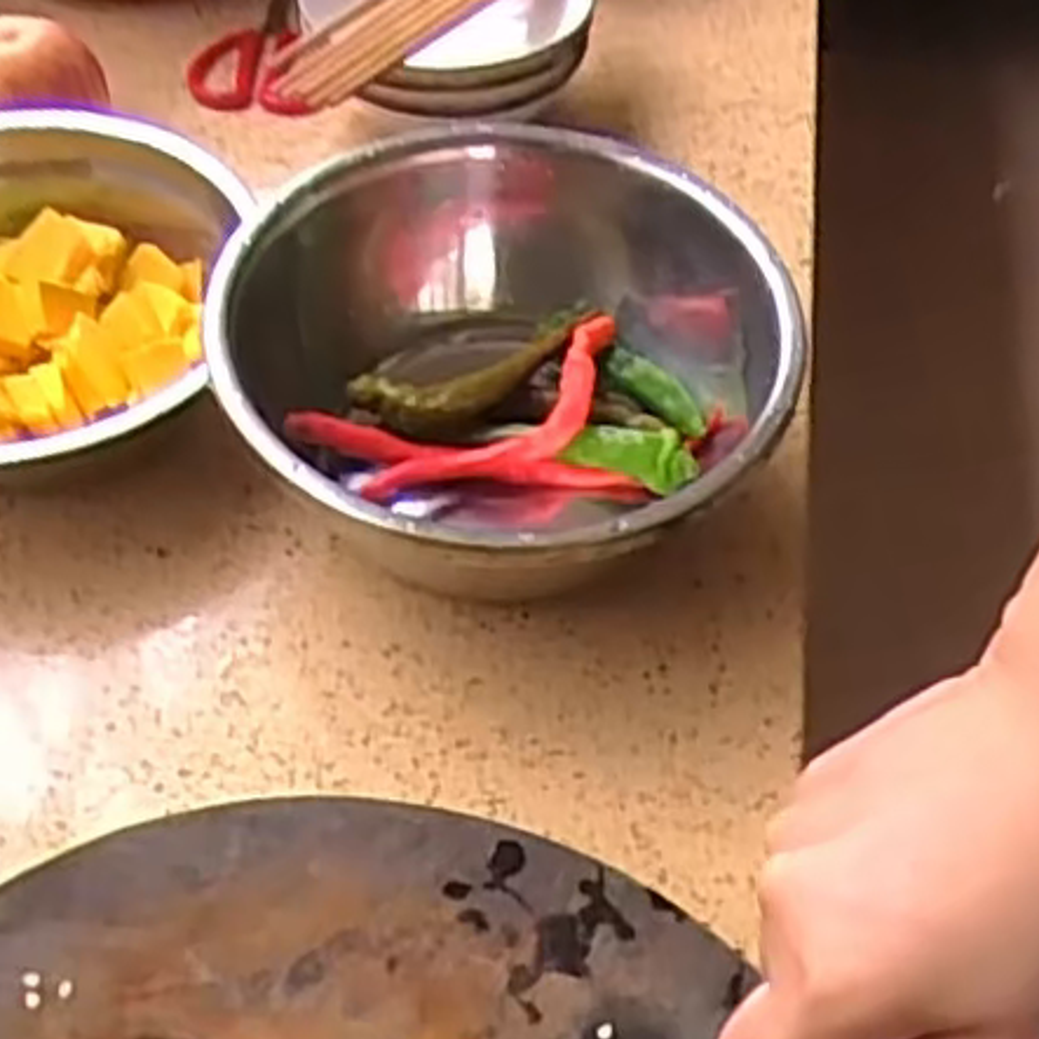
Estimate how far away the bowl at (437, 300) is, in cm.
60.2
